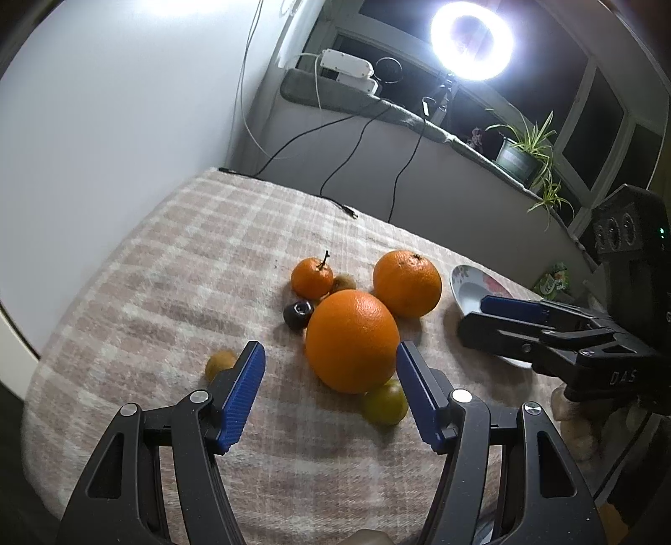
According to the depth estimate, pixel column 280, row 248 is 10.7 inches from the camera.
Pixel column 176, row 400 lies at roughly 4.9 inches from the camera.
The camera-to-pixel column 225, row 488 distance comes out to 3.9 inches.
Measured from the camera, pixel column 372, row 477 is 5.1 inches away.
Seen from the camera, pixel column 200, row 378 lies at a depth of 5.6 inches.
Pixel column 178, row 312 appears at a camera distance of 6.7 inches.
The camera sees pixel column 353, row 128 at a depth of 21.1 inches.
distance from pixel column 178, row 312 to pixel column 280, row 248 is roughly 5.2 inches
